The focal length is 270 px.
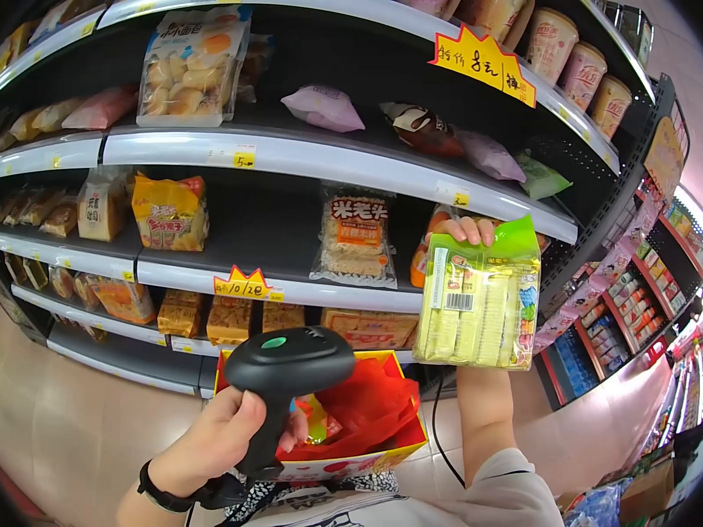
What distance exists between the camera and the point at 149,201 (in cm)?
34.1

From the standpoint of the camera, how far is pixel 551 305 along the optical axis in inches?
25.43

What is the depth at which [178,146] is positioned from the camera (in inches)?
10.44

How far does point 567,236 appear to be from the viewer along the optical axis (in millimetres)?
447

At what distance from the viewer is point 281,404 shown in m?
0.176

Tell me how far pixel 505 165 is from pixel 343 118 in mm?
280

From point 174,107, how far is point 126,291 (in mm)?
449

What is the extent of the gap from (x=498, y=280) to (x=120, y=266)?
24.49 inches

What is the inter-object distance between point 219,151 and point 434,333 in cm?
32.2

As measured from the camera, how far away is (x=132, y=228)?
18.26 inches

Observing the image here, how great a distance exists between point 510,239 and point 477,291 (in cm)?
7.6

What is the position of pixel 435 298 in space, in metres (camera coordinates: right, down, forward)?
(0.088, 0.037, 0.272)

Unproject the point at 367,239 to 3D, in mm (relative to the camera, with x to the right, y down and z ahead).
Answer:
(30, -44, 501)

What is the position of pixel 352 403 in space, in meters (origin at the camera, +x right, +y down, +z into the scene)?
(0.002, 0.320, 0.560)

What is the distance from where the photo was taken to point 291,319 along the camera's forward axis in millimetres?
654

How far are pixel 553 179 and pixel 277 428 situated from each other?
0.581 meters

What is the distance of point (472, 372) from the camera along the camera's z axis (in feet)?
1.069

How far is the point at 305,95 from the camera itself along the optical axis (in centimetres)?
29.3
